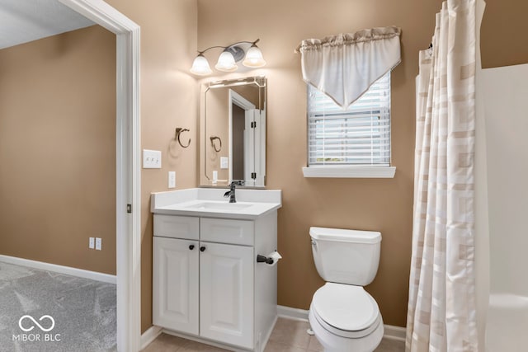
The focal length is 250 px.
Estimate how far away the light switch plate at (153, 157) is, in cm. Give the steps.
Endpoints: (142, 159), (161, 159)
Real size ≈ 13.0 cm
Apparent size = 161 - 142 = 19 px
Distance = focal length × real size / apparent size = 250 × 13.0 / 19 = 171.1 cm
